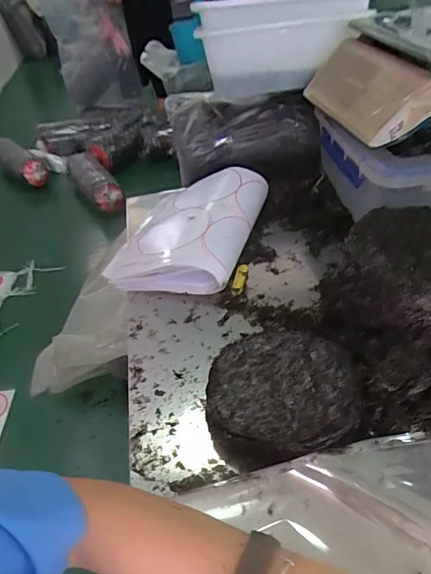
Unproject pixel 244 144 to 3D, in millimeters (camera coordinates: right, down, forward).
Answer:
(74, -293, 1132)

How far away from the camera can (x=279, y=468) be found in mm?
460

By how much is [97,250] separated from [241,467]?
217.2 centimetres

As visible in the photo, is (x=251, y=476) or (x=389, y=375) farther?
(x=389, y=375)

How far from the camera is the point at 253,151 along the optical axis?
114.3 cm

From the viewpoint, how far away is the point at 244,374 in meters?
0.560

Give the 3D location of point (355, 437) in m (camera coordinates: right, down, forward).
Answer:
(0.179, 0.193, 0.488)

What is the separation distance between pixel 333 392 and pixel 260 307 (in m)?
0.263

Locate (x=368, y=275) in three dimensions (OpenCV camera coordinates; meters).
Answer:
(0.212, -0.005, 0.594)

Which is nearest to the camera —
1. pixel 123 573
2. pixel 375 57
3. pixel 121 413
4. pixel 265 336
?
pixel 123 573

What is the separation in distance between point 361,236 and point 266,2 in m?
0.518

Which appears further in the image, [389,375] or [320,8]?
[320,8]

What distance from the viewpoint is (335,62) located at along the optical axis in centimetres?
92.8

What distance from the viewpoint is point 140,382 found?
64.5 cm

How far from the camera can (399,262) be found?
1.924 feet

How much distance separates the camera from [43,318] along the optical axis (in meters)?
1.934

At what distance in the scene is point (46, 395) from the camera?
5.108ft

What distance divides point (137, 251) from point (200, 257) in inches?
6.02

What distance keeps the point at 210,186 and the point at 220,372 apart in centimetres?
52.9

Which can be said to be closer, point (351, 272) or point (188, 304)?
point (351, 272)

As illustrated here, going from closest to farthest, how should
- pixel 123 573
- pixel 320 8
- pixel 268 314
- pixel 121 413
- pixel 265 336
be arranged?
pixel 123 573
pixel 265 336
pixel 268 314
pixel 320 8
pixel 121 413

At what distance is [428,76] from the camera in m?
0.729

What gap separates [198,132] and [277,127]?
0.592 ft
